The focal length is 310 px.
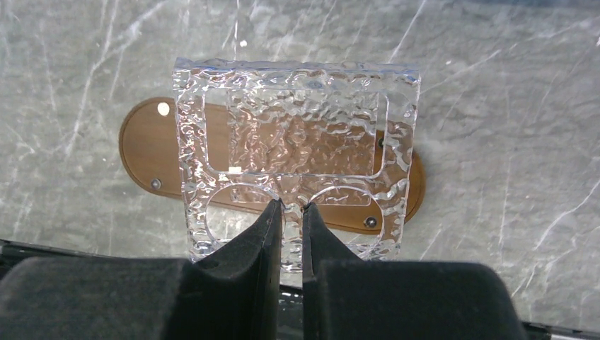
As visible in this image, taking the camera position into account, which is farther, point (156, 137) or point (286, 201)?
point (156, 137)

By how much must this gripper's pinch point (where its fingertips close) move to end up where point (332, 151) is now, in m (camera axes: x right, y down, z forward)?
(0.017, -0.026, -0.016)

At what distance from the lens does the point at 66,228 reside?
1.220ft

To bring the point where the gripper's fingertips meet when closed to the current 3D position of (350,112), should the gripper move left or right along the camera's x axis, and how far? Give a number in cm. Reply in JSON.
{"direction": "right", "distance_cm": 2.4}

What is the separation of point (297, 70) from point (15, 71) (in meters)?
0.406

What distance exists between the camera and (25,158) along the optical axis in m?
0.365

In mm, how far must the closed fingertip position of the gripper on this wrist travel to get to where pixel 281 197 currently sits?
10

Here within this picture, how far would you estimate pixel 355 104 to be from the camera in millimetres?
127

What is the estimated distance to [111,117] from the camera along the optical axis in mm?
343

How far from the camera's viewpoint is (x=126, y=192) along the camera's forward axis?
13.95 inches

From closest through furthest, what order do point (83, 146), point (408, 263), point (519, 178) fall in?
point (408, 263) → point (519, 178) → point (83, 146)

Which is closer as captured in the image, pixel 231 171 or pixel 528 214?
pixel 231 171

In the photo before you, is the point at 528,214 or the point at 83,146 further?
the point at 83,146

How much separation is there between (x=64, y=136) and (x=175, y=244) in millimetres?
181

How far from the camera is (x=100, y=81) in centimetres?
33.8

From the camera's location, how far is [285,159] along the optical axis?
13.6 cm

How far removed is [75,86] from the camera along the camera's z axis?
34.3cm

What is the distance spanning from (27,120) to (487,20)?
1.668 feet

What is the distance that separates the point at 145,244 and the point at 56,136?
16.4cm

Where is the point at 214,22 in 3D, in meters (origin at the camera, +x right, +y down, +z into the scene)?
(-0.094, -0.150, 0.313)

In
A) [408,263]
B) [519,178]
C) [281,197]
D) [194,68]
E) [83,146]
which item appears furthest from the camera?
[83,146]

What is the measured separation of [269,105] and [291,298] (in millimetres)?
279

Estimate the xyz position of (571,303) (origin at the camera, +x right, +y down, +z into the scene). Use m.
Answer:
(0.271, 0.137, 0.309)

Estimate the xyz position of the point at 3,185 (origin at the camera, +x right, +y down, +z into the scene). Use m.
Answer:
(-0.372, 0.021, 0.374)

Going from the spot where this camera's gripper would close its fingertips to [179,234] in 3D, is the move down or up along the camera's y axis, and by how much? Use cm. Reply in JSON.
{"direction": "down", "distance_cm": 5.8}

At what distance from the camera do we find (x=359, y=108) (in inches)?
5.00

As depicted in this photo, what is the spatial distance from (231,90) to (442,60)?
242 mm
